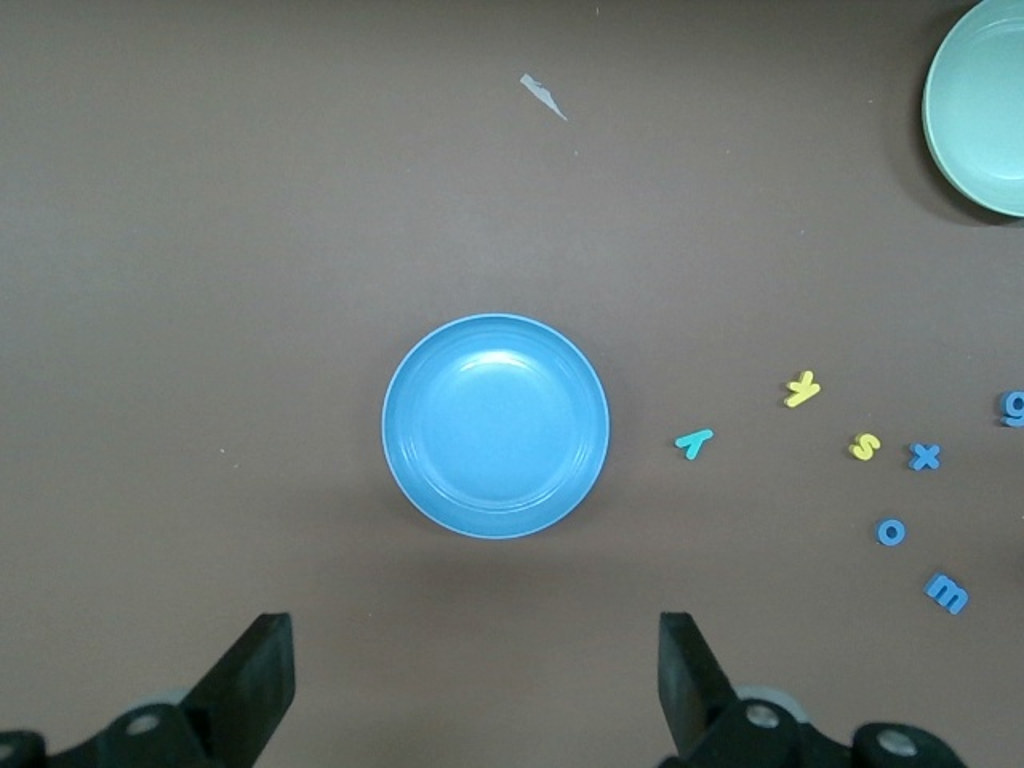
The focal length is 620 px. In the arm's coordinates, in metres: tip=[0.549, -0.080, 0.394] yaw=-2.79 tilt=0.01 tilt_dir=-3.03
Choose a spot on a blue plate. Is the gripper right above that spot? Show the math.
Blue plate: pixel (496, 431)
Spot straight below the gripper: (503, 421)
Gap right in the picture ≈ -0.006 m
Gap up in the picture ≈ -0.008 m
Picture right, in the arm's axes = (cos(yaw), sin(yaw)) = (cos(-2.79), sin(-2.79)) = (-0.939, -0.344)
Picture up, in the arm's axes = (-sin(yaw), cos(yaw)) = (0.344, -0.939)
Move = gap right × picture right + gap up × picture up = -0.006 × (-0.939, -0.344) + (-0.008) × (0.344, -0.939) = (0.003, 0.010) m
Goal = tip + move = (0.549, -0.080) + (0.003, 0.010) = (0.552, -0.070) m
Distance to move = √(0.003² + 0.010²) = 0.010 m
Lined up (within 0.02 m)? 0.010 < 0.02, so yes
